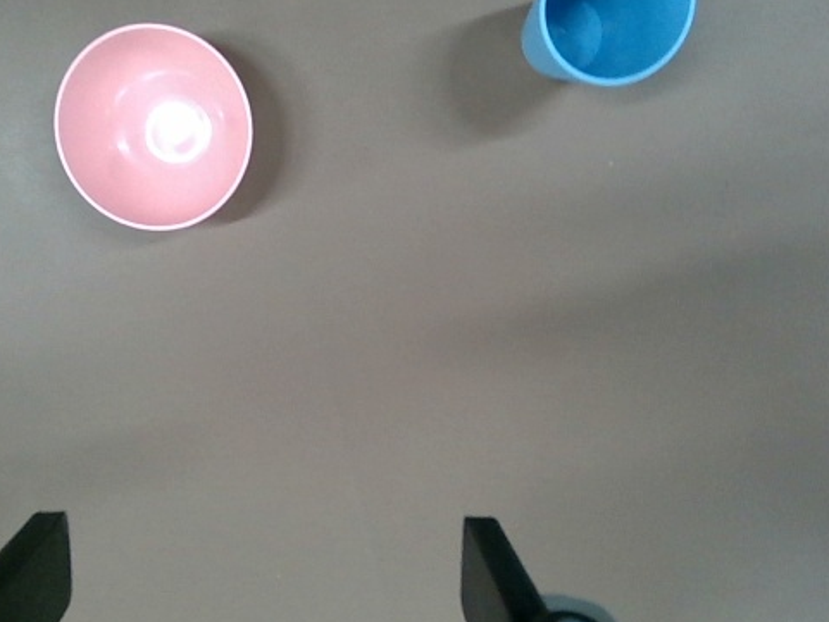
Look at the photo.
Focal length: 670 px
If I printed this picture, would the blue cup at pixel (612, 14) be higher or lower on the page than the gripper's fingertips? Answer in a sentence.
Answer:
The blue cup at pixel (612, 14) is higher in the picture.
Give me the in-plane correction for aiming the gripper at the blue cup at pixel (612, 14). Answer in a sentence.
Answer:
Jog 0.209 meters right and 0.207 meters up.
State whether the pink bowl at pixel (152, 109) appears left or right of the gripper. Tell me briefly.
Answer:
Left, I think.
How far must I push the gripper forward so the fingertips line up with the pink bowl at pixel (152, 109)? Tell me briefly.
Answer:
0.340 meters more.
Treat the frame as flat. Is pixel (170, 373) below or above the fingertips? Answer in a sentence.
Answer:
Pixel (170, 373) appears above the fingertips in the frame.
